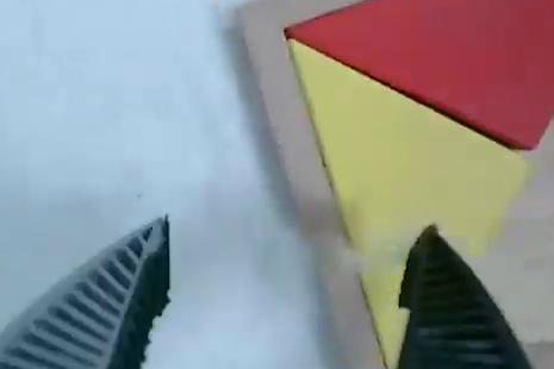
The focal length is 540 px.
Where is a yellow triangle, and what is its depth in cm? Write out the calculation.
Pixel: (404, 166)
Opposite edges: (338, 205), (517, 150)
Size in the image = √((517 − 338)² + (205 − 150)²) = 187 px
Real size ≈ 4.5 cm
Depth = focal length × real size ÷ size in the image = 540 × 4.5 ÷ 187 = 13.0 cm
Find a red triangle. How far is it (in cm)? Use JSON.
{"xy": [464, 35], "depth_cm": 13.1}
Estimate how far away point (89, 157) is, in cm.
15.2
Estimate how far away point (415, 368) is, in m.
0.08
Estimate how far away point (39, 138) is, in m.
0.15
